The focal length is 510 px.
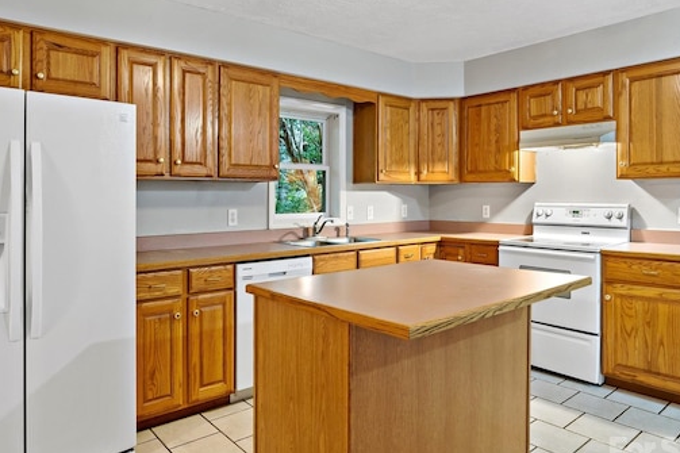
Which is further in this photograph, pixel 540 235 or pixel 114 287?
pixel 540 235

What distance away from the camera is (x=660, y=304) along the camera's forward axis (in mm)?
3129

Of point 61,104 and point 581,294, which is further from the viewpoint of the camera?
point 581,294

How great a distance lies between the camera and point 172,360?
271 centimetres

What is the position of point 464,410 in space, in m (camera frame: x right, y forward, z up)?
(0.48, 1.99, -0.71)

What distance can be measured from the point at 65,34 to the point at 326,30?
5.67ft

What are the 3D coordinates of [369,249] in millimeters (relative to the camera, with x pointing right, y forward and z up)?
(215, 3744, -168)

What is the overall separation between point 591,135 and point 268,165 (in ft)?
7.65

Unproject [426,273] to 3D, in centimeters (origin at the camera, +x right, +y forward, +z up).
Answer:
(38, 224, -21)

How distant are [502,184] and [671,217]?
1.31 meters

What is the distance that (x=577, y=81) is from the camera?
12.5 feet

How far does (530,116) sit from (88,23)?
3.20 m

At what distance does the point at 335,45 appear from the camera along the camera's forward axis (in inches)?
154

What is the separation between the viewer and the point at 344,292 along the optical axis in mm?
1788

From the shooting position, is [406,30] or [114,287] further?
[406,30]

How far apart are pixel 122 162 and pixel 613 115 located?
3217 mm

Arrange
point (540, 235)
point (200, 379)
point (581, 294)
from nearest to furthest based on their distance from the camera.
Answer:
1. point (200, 379)
2. point (581, 294)
3. point (540, 235)

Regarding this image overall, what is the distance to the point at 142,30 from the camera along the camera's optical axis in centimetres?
289

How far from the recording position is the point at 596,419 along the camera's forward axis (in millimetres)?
2916

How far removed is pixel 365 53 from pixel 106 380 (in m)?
3.09

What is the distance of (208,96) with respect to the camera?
316cm

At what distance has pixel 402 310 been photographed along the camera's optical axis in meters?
1.52

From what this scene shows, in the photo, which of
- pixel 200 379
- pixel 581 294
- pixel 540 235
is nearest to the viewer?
pixel 200 379
